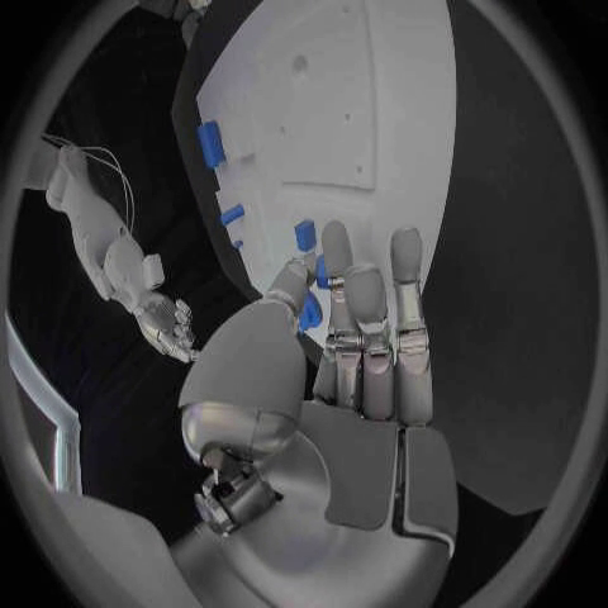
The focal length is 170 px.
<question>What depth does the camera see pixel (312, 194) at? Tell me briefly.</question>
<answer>The z-distance from the camera to pixel (312, 194) is 14.9 cm.</answer>
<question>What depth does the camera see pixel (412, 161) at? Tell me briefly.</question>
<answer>The z-distance from the camera to pixel (412, 161) is 8.0 cm.</answer>
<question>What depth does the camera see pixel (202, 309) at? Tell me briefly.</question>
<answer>The z-distance from the camera to pixel (202, 309) is 104.0 cm.</answer>
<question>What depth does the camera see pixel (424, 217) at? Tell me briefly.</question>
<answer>The z-distance from the camera to pixel (424, 217) is 9.3 cm.</answer>
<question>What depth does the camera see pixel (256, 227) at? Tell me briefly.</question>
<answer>The z-distance from the camera to pixel (256, 227) is 25.1 cm.</answer>
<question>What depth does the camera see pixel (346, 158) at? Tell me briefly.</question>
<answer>The z-distance from the camera to pixel (346, 158) is 10.5 cm.</answer>
